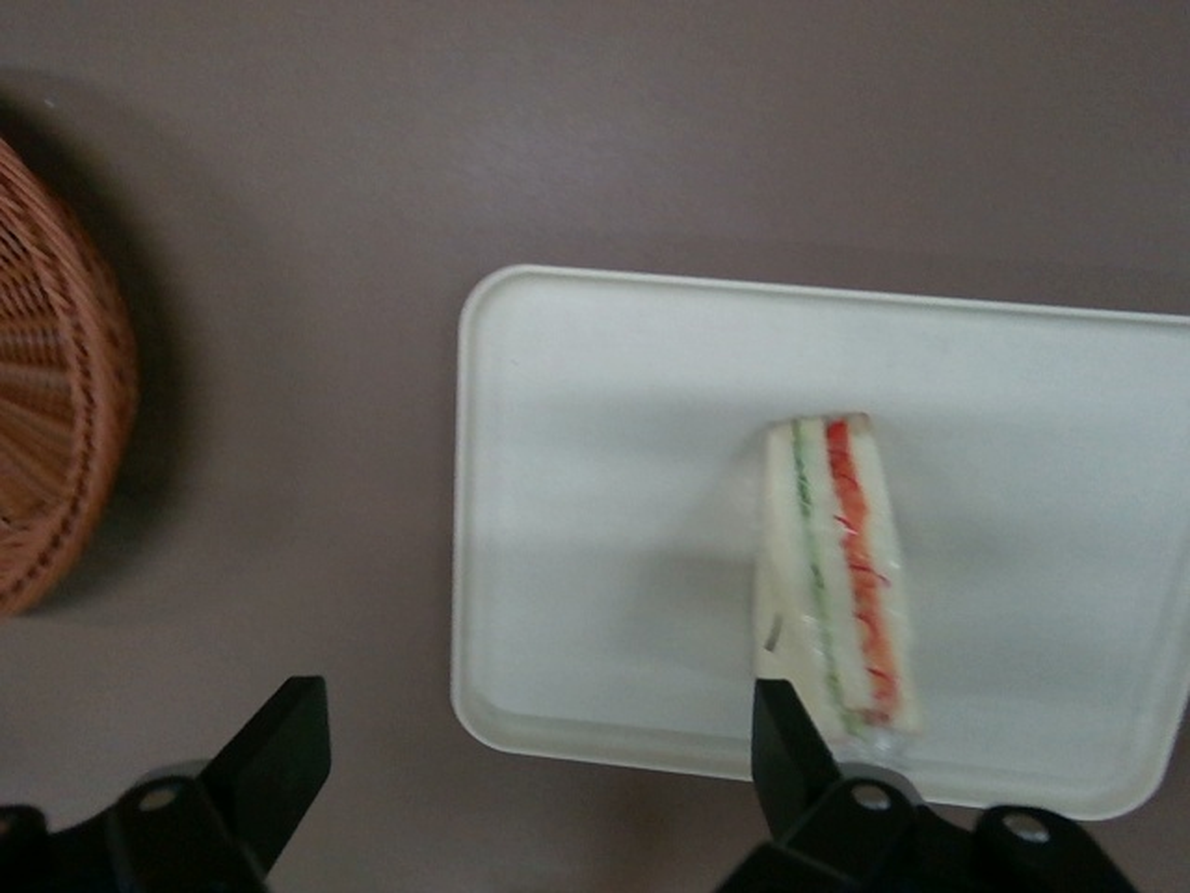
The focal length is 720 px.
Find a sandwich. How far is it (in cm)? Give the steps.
Location: (841, 579)
Endpoints: (806, 417), (844, 757)
Size in the image = sqrt((844 - 806)**2 + (757 - 417)**2) = 342 px
Real size ~ 15.2 cm
Depth = focal length * real size / size in the image = 720 * 15.2 / 342 = 32.0 cm
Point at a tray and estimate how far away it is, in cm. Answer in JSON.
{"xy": [595, 521], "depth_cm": 37.8}
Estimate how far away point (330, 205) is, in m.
0.352
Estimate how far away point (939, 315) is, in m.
0.336
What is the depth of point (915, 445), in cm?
35.2
